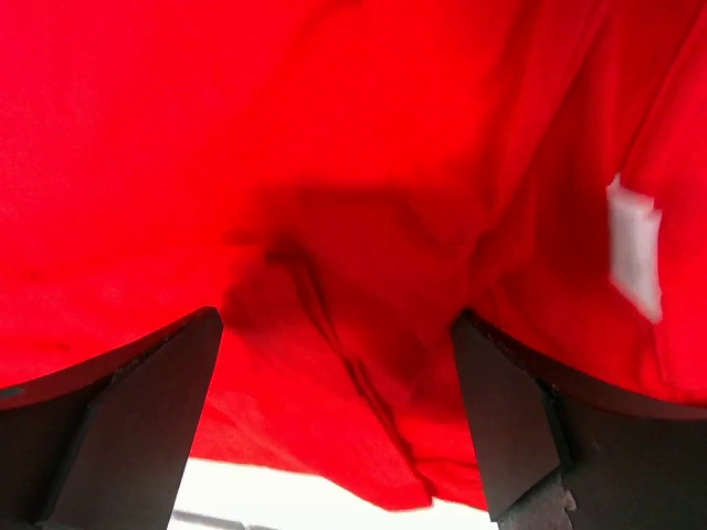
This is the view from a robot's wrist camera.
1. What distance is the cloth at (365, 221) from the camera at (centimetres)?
It's about 13.4 centimetres away.
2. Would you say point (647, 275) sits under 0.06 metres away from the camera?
No.
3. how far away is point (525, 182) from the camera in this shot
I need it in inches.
I'd estimate 4.6 inches.
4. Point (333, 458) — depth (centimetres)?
It's about 20.0 centimetres away.
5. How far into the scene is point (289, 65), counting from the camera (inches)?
It's roughly 4.4 inches from the lens.
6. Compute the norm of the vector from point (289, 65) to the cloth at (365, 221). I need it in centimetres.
Estimated: 4.8 centimetres.
